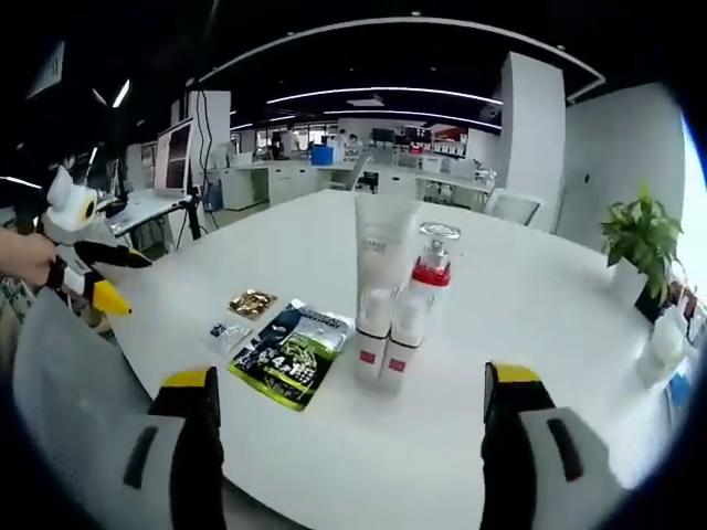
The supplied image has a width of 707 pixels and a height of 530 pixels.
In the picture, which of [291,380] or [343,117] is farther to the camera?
[343,117]

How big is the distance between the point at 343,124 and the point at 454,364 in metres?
6.142

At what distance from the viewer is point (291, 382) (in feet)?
0.765

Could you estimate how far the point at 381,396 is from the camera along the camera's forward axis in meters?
0.222

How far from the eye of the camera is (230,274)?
0.441 meters

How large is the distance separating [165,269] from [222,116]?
4.793 metres

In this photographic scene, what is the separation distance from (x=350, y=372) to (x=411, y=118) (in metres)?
5.927

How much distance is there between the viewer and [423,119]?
181.44 inches

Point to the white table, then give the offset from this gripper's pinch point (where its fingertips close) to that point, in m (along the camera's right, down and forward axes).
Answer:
[530, 331], offset (0.297, 0.059, 0.169)

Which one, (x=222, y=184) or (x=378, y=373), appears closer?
(x=378, y=373)

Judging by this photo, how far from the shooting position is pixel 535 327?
0.304 metres

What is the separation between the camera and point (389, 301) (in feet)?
0.616

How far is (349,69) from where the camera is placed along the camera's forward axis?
10.915ft

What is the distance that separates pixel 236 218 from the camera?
3.141 metres

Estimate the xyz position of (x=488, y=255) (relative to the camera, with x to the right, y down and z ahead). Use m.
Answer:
(0.382, -0.025, 0.561)

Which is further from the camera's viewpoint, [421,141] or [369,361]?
[421,141]

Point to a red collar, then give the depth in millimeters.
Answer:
(431, 274), 207 millimeters

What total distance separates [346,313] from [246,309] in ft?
0.529

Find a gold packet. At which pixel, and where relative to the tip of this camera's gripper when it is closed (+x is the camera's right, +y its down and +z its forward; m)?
[252, 301], offset (-0.176, 0.007, 0.237)

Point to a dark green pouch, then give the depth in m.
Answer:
(281,353), 0.269 m

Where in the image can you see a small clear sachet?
(229, 329)

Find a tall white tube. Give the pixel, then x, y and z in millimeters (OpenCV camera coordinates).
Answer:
(383, 247), at (32, -16, 219)

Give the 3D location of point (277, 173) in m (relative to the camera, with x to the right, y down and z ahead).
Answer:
(-0.980, -1.228, 2.870)
